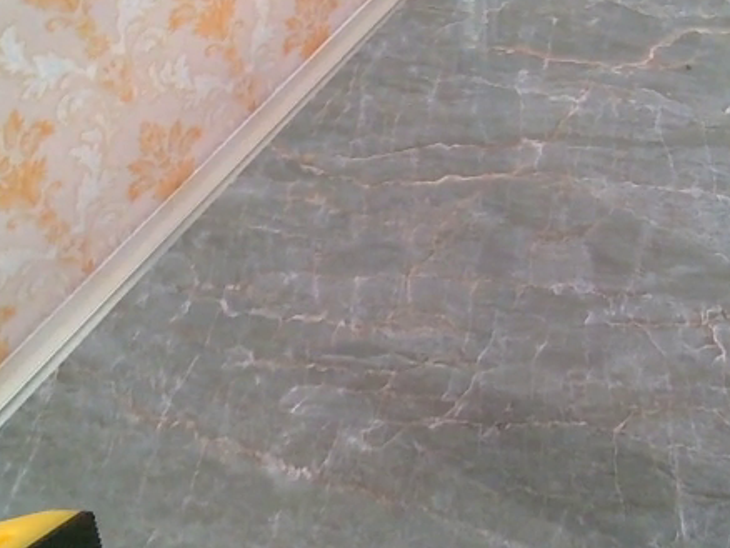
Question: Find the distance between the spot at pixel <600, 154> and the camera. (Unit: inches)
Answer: Its depth is about 11.5 inches.

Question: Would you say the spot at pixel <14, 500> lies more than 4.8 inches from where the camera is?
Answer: yes

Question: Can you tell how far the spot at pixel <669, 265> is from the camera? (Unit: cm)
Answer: I'd estimate 25.1 centimeters.

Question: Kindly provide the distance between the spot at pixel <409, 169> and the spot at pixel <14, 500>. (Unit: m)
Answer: Estimated: 0.211 meters.

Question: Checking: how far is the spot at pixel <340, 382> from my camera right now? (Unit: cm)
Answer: The spot at pixel <340, 382> sits about 25.0 centimeters away.

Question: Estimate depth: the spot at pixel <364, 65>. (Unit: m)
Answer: Estimated at 0.364 meters.

